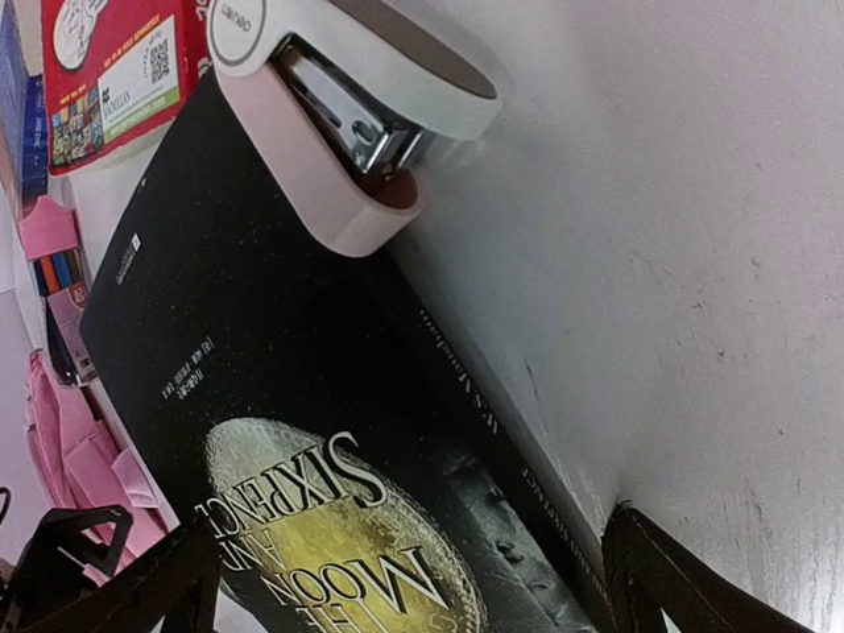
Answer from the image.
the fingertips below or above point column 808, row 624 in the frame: above
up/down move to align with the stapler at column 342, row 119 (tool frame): up: 3 in
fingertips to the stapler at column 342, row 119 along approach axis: 1 in
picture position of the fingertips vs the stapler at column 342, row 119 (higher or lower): lower
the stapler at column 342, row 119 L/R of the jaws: left
